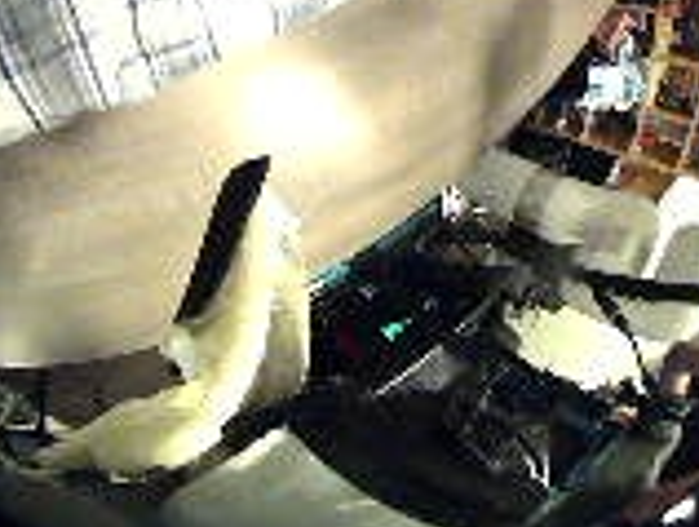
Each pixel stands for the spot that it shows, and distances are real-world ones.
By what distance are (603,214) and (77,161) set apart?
53.2 centimetres

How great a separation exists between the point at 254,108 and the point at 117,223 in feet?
0.378

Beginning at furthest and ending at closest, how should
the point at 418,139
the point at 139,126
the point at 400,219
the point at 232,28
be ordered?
the point at 400,219 > the point at 418,139 > the point at 139,126 > the point at 232,28

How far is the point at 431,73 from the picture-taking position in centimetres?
25.7

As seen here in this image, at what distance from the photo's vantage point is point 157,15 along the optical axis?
0.095 meters

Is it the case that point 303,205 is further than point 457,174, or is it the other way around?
point 457,174

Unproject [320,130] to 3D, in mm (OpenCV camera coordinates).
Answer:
(-20, -90, 229)

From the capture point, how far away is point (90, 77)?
0.312ft

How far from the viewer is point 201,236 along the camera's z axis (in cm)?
23.9

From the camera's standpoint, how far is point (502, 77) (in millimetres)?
334

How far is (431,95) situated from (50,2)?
0.286 meters

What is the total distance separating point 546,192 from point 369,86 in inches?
13.57

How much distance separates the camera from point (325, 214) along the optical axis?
0.964ft

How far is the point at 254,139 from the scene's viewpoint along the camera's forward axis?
205 mm

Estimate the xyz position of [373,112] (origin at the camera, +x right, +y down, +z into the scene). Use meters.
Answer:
(0.020, -0.112, 0.248)

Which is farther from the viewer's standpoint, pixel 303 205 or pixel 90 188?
pixel 303 205

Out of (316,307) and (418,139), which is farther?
(316,307)

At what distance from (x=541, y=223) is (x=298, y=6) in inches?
17.94

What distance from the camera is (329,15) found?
16.8 cm

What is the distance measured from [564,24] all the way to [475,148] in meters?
0.267

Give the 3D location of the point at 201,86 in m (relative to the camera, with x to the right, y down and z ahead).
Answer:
(-0.084, -0.087, 0.161)

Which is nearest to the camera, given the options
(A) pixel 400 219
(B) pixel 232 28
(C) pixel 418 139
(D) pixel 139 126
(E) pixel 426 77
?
(B) pixel 232 28

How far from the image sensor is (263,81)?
17.9cm
